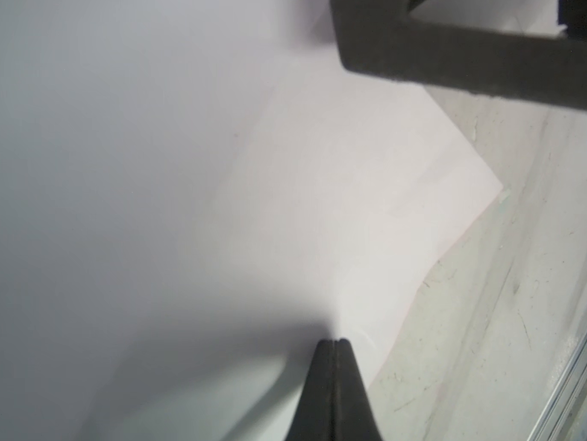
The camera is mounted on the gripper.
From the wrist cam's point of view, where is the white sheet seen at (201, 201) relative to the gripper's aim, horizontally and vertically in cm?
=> The gripper is lined up with the white sheet once it moves 3.1 cm left and 5.6 cm up.
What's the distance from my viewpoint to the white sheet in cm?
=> The white sheet has a depth from the camera of 6.7 cm.
